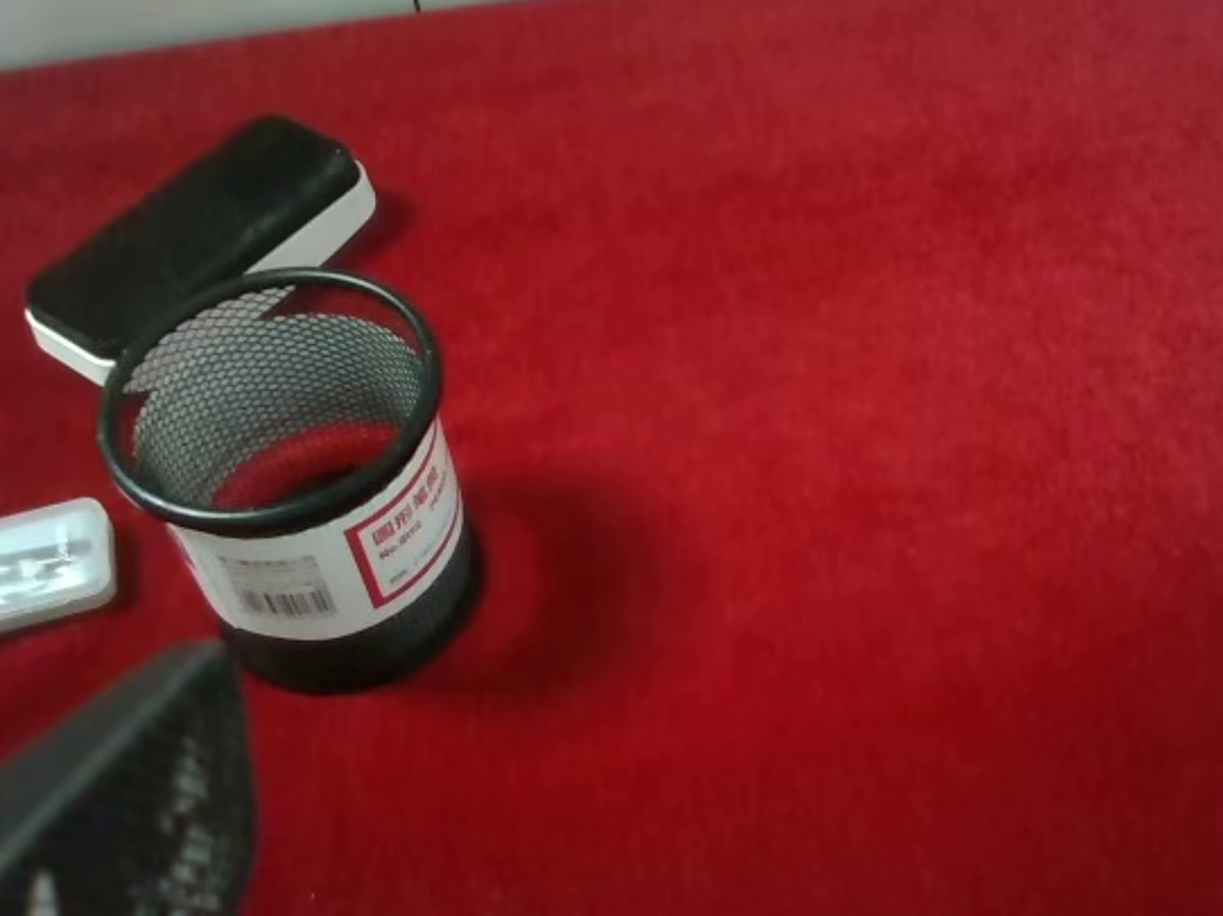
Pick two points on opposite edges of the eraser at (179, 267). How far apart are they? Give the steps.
Physical size ≈ 12.8 cm
Edges: (55, 357), (345, 147)
Size in pixels = √((345 - 55)² + (357 - 147)²) = 358 px
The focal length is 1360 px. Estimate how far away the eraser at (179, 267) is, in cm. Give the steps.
Distance from the camera = focal length × physical size / size in pixels = 1360 × 12.8 / 358 = 48.6 cm
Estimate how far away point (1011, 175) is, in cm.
55.4
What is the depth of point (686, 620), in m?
0.420
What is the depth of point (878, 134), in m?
0.573
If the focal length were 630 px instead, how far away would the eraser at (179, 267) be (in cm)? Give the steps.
Distance from the camera = focal length × physical size / size in pixels = 630 × 12.8 / 358 = 22.5 cm
